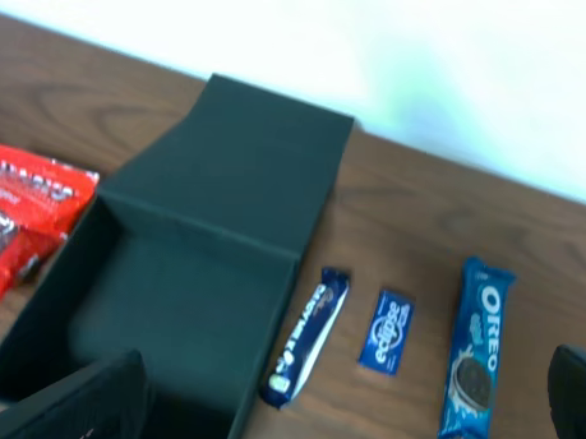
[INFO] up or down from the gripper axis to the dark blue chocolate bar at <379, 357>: Down
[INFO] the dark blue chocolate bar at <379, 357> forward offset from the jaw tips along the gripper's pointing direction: 248 millimeters
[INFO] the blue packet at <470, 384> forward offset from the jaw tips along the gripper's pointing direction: 224 millimeters
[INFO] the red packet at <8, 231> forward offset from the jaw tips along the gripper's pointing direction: 285 millimeters
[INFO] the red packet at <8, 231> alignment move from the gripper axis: 323 millimeters to the left, then 97 millimeters down
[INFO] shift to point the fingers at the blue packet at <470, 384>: 122 millimeters to the right, then 227 millimeters down
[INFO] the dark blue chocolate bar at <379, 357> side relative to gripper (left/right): Right
